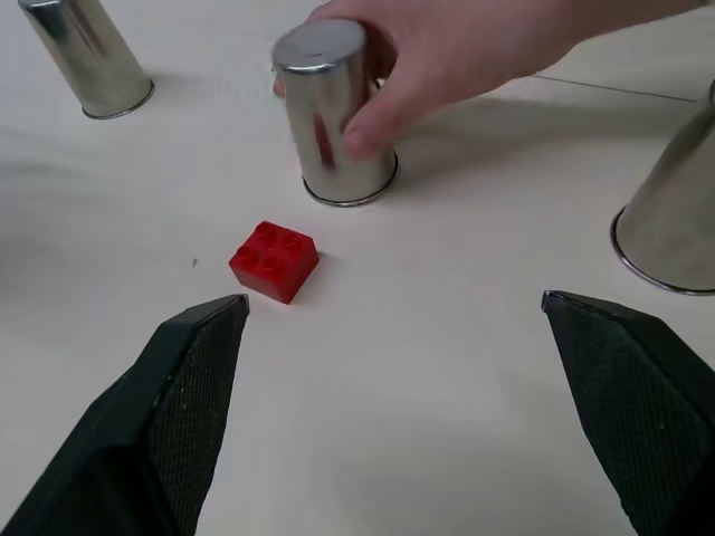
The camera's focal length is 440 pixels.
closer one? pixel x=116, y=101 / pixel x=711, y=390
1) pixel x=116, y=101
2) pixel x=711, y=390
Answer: 2
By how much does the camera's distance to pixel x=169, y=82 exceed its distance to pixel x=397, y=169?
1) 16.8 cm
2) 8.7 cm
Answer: 2
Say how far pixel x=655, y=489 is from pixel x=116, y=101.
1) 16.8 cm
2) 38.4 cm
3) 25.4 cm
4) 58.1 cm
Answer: 2
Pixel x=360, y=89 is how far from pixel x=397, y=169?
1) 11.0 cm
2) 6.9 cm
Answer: 2
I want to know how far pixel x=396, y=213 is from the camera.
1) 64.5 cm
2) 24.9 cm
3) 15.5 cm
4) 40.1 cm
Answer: 2
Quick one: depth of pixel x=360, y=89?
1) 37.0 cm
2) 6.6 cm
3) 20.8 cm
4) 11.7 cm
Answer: 3
